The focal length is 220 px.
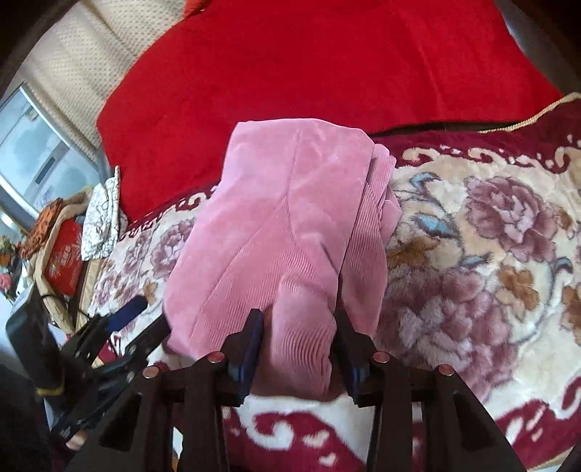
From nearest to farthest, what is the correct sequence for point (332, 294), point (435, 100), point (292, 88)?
point (332, 294) → point (435, 100) → point (292, 88)

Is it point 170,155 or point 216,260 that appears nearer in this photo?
point 216,260

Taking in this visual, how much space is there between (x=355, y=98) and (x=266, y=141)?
0.727ft

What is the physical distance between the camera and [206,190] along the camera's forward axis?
0.427m

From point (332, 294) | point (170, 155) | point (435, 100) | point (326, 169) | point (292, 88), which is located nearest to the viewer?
point (332, 294)

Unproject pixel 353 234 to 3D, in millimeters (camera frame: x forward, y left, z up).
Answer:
(151, -41, 15)

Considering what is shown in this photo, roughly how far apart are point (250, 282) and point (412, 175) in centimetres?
23.0

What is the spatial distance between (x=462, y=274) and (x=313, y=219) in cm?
14.2

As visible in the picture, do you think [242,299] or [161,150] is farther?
[161,150]

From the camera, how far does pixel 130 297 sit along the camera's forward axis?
36.1cm

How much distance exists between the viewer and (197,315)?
143 millimetres

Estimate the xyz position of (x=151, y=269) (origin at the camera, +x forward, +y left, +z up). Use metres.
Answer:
(0.368, 0.278, -0.026)

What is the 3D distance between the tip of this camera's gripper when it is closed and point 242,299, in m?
0.037

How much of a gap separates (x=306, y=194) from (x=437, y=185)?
6.60 inches

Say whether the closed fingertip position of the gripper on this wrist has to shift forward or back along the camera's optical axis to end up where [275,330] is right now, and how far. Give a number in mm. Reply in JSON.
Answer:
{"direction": "back", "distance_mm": 22}

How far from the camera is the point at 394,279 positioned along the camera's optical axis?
0.184 meters

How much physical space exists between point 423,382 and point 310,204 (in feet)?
0.432

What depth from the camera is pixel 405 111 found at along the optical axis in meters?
0.279

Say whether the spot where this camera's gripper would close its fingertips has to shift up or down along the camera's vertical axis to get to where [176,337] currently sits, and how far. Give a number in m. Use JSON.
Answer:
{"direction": "down", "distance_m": 0.025}

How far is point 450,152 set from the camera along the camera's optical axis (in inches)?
9.01

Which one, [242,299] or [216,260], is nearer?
[242,299]

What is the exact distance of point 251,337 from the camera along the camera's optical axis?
95 millimetres

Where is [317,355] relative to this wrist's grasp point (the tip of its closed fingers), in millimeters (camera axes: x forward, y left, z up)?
(-33, -9, -10)

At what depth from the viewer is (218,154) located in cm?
45.3

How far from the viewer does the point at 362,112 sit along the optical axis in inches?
12.21

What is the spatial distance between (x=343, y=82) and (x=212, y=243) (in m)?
0.351

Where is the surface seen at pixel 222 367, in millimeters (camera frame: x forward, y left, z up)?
(73, 27, -42)
